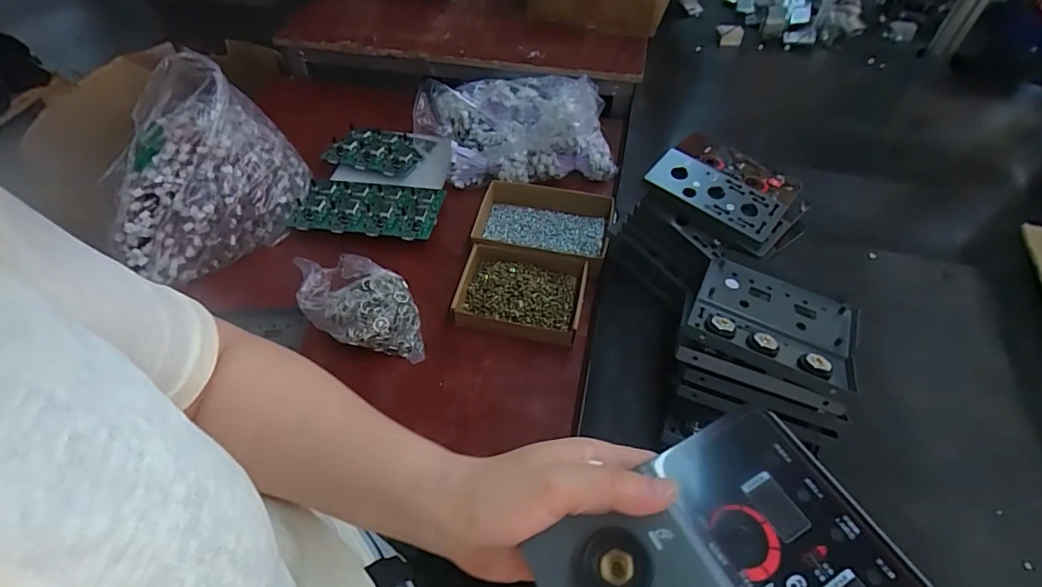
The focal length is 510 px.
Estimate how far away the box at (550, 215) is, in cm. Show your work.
Edges: (480, 208), (606, 228)
True size ≈ 20.9 cm
Size in pixels = √((606 - 480)² + (228 - 208)²) = 128 px
Distance from the camera = focal length × true size / size in pixels = 510 × 20.9 / 128 = 83.3 cm
